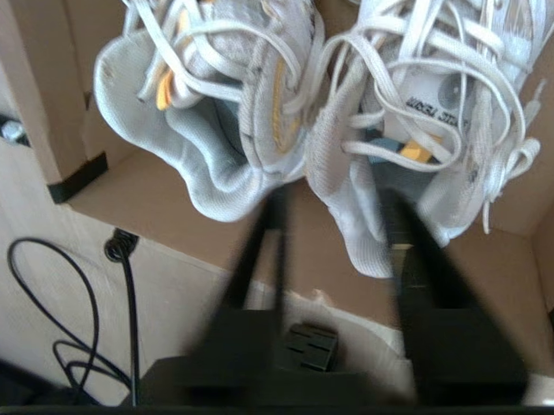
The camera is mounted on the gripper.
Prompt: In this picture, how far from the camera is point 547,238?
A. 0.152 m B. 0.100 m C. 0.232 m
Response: C

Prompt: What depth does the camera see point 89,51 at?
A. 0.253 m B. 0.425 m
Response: A

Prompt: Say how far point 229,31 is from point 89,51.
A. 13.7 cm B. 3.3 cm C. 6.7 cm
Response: A

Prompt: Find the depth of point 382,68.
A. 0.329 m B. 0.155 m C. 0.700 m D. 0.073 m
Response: B

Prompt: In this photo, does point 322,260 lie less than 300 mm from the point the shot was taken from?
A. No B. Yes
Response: B

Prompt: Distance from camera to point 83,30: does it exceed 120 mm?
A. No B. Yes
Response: B

